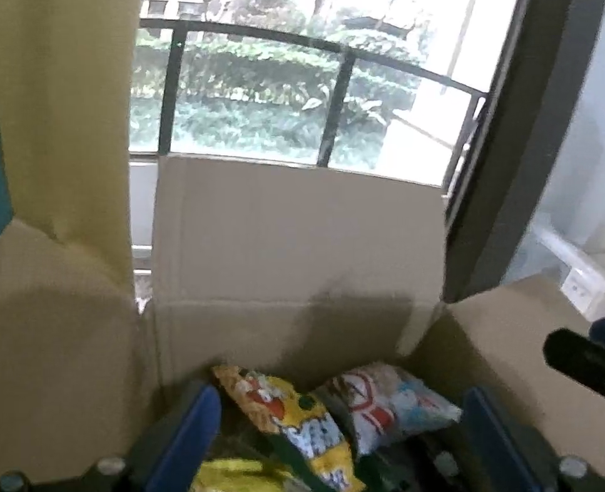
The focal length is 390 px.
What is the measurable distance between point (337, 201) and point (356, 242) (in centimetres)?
3.8

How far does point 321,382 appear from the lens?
1.168 ft

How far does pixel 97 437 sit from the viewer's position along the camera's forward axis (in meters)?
0.152

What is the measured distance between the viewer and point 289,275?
0.306 m

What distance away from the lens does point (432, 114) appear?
6.097 feet

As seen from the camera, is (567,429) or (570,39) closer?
(567,429)

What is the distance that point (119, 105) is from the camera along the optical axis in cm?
17.9

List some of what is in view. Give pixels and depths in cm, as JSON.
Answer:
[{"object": "yellow-orange bag", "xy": [291, 424], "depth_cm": 25.7}, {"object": "yellow curtain", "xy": [66, 42], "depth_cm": 14.3}, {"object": "open cardboard box", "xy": [298, 236], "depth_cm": 30.9}]

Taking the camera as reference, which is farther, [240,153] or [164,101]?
[240,153]

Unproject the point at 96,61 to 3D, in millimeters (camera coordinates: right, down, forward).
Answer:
(-104, -95, 157)

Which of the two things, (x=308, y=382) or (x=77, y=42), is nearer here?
(x=77, y=42)

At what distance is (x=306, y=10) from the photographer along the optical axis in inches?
56.85

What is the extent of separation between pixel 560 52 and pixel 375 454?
1.317ft

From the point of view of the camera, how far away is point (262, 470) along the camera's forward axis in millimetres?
210

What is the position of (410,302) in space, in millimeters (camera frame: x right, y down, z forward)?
(98, 51, 337)

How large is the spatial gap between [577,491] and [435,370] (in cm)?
30.1

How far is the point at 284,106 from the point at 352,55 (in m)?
0.393

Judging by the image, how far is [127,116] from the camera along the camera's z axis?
18.7 centimetres
